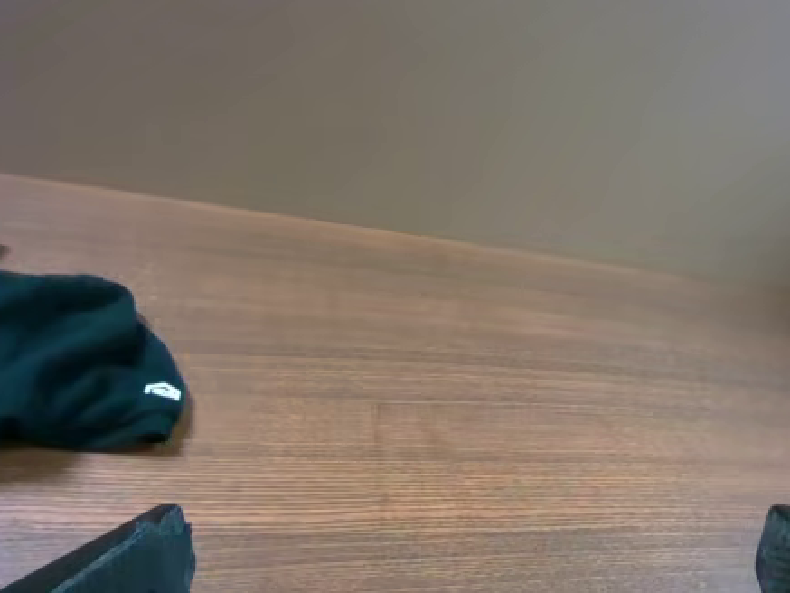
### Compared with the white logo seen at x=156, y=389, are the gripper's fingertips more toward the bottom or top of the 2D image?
The gripper's fingertips are nearer the bottom of the 2D image than the white logo seen at x=156, y=389.

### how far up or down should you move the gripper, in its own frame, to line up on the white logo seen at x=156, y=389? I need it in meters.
It's 0.094 m down in the gripper's frame.

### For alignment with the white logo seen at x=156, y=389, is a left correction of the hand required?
yes

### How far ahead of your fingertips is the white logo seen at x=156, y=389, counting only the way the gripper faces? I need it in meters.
Still 0.193 m.

